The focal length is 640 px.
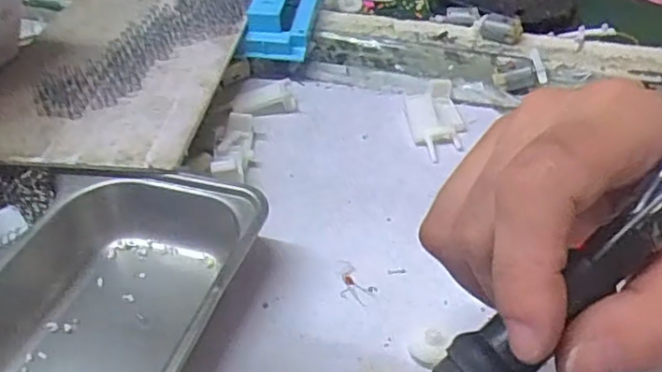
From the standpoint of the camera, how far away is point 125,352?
0.300m

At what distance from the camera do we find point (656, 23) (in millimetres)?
542

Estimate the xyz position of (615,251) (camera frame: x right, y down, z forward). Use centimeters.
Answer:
(7.6, 1.8, 16.9)

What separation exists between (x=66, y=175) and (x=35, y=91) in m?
0.079

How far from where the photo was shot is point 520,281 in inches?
6.11

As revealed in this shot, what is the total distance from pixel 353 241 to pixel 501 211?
0.639ft

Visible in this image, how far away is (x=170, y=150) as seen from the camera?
0.344m

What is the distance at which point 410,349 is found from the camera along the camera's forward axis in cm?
29.7

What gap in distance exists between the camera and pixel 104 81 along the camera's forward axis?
396mm

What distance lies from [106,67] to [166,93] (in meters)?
0.050

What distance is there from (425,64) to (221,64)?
6.21 inches

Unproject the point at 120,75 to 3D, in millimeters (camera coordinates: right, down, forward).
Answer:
(-133, -70, 400)

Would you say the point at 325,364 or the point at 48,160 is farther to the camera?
the point at 48,160

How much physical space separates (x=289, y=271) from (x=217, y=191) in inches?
2.24

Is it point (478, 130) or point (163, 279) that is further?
point (478, 130)

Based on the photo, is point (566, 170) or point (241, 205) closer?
point (566, 170)

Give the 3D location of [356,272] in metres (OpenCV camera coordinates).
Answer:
(0.014, 0.045, 0.334)

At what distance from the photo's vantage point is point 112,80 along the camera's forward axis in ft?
1.302

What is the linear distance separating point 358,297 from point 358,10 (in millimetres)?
304

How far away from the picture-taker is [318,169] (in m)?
0.398

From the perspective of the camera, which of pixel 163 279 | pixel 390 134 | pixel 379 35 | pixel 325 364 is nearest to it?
pixel 325 364

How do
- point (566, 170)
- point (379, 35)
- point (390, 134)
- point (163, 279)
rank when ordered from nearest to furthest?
point (566, 170), point (163, 279), point (390, 134), point (379, 35)

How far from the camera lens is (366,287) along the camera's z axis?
0.327 m
